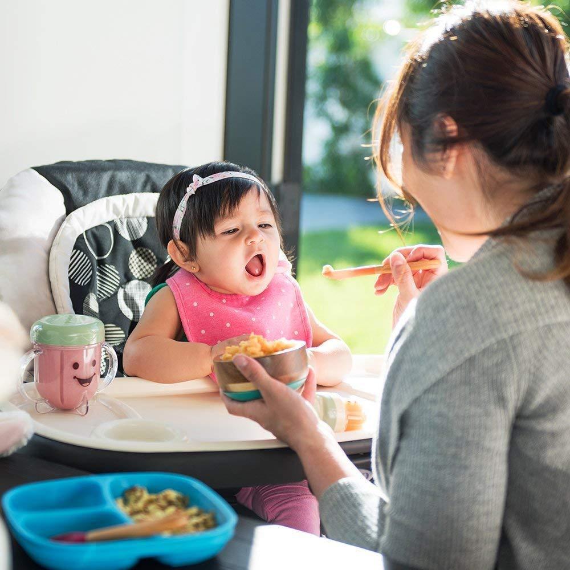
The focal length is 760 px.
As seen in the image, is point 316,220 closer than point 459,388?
No

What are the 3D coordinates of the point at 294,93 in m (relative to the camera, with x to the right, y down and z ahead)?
(0.04, -0.69, 2.73)

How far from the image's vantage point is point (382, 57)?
7098 millimetres

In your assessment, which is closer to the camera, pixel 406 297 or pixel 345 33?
pixel 406 297

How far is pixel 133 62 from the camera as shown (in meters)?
2.22

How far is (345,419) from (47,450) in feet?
1.53

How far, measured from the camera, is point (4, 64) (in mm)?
1843

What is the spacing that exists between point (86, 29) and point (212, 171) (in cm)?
66

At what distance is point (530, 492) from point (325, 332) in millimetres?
931

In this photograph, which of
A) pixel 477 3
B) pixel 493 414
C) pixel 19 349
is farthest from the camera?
pixel 19 349

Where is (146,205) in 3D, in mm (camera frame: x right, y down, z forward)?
(-336, -193, 1854)

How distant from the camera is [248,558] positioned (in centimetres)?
80

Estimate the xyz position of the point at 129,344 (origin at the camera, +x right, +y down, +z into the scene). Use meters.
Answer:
(-0.32, 0.12, 1.56)

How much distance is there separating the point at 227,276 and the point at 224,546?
0.90 m

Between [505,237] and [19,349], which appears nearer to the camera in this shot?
[505,237]

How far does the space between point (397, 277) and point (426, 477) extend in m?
0.73

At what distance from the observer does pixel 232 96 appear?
8.36 ft

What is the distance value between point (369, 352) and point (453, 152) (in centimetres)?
424

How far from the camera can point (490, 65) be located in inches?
34.5

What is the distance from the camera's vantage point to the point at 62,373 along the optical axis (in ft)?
3.95

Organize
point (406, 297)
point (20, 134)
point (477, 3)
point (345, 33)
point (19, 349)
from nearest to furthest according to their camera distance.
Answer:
point (477, 3) → point (19, 349) → point (406, 297) → point (20, 134) → point (345, 33)

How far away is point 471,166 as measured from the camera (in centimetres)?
92

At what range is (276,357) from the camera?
108cm
